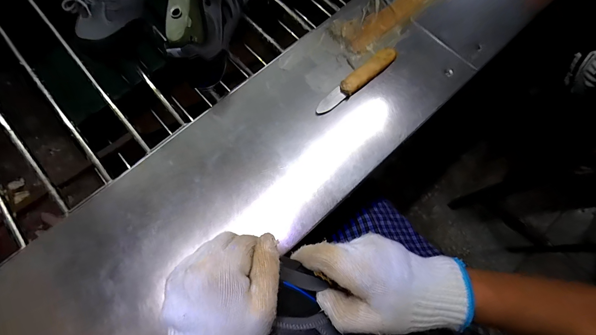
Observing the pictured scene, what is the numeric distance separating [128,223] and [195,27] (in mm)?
291

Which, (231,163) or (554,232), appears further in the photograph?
(554,232)

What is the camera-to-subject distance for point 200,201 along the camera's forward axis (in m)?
0.376

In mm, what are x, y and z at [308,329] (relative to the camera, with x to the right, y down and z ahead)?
(10, 152, 255)

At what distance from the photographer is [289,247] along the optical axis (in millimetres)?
356

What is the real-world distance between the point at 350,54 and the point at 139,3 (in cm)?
37.6

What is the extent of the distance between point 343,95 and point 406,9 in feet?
0.667

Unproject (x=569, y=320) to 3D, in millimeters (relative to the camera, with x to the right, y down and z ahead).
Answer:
(251, 141, 251)

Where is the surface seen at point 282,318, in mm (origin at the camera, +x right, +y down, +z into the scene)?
(-14, 142, 255)

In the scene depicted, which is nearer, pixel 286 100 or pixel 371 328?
pixel 371 328

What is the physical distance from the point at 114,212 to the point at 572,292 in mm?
524

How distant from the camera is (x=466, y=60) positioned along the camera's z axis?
43.1cm

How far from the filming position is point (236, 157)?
0.392 m

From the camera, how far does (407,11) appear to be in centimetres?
46.4

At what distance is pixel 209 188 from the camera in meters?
0.381

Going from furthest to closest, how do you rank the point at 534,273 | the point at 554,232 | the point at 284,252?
the point at 554,232, the point at 534,273, the point at 284,252

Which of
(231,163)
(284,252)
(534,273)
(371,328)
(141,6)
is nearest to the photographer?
(371,328)

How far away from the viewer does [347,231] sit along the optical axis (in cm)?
51.6

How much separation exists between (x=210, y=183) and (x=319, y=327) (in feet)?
0.752

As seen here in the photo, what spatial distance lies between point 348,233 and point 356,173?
17.6 centimetres

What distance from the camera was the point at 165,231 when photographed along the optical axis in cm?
36.5

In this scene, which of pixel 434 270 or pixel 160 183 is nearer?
pixel 434 270

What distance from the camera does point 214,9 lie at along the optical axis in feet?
1.372
